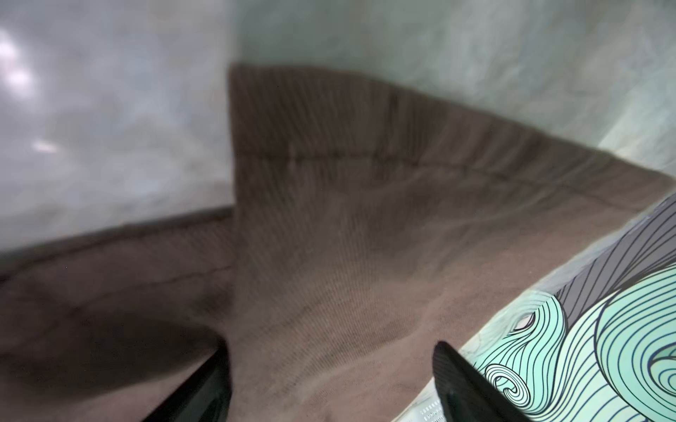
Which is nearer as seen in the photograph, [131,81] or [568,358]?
[131,81]

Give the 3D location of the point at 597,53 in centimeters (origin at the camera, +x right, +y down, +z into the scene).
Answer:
(9.1, -5.2, 8.1)

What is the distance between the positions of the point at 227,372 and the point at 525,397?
2.600 feet

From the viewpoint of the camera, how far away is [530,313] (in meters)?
0.526

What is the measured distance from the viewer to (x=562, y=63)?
7.7 cm

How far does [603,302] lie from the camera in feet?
1.424

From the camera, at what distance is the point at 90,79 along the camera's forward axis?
3.8 cm

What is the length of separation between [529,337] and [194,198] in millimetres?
744

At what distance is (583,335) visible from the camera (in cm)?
46.7

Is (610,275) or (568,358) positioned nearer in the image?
(610,275)

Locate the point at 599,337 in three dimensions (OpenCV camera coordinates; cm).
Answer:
(50.5, 21.4, 44.7)

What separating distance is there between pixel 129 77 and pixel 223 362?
0.271 feet

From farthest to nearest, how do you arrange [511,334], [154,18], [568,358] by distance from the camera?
[511,334]
[568,358]
[154,18]

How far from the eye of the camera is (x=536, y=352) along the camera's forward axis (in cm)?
54.2

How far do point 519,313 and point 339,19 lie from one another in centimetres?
56.4

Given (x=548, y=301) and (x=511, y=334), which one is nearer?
(x=548, y=301)

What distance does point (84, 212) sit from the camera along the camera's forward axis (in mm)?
48

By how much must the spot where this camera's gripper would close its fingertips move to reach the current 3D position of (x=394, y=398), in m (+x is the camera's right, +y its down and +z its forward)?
(0.063, 0.123, 0.147)

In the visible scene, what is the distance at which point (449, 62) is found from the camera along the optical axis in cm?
6.1

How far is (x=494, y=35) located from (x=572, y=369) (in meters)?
0.710

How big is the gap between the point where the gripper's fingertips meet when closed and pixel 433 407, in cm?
68.4

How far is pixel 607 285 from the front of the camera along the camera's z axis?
42.7 centimetres

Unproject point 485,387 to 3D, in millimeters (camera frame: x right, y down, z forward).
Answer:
(44, 46, 68)

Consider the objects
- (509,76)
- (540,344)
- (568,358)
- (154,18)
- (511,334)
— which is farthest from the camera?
(511,334)

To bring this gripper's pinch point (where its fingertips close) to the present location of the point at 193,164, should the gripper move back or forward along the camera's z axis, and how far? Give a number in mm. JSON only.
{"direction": "back", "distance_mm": 44}

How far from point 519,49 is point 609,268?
58.0cm

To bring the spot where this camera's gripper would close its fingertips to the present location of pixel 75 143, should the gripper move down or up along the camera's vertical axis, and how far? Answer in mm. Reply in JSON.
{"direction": "up", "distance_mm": 63}
